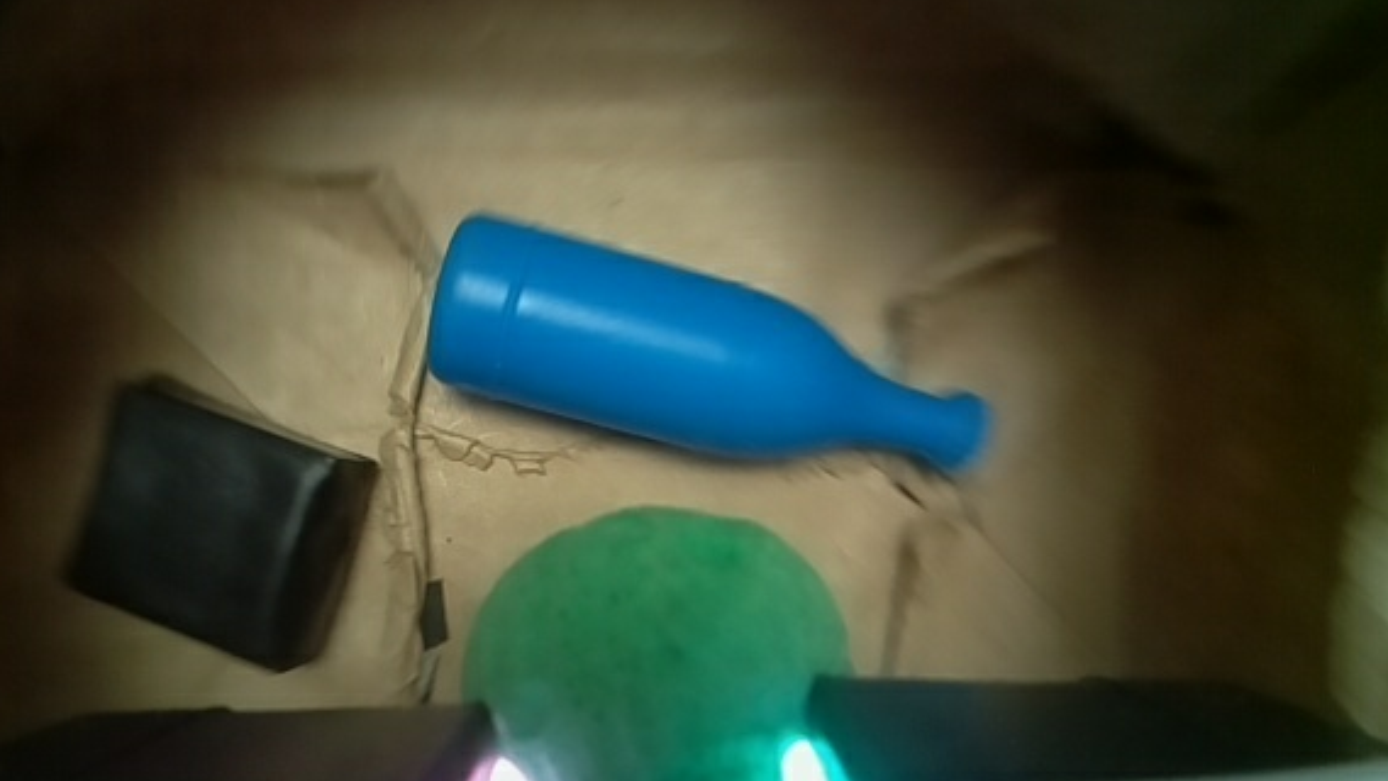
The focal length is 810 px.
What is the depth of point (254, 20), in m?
0.154
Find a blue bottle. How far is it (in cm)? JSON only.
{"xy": [611, 338], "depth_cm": 14.7}
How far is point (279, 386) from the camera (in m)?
0.168
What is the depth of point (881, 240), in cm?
17.5
